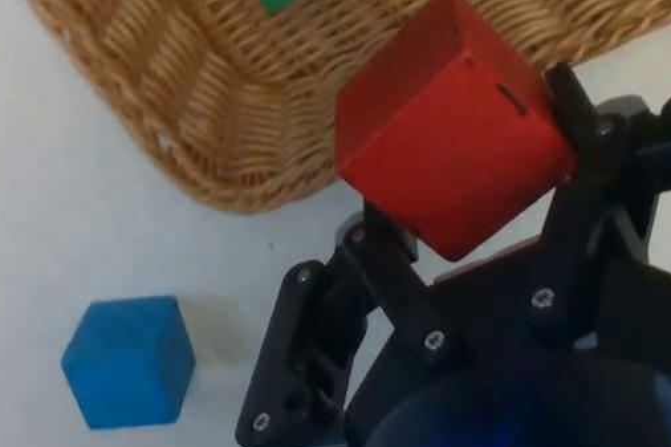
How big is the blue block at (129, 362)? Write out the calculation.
Real size ~ 7.4 cm
Endpoints: (63, 368), (194, 357)
Apparent size = sqrt((194 - 63)**2 + (368 - 357)**2) = 131 px
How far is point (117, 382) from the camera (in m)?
0.418
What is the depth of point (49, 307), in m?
0.455
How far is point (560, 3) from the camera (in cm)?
30.6
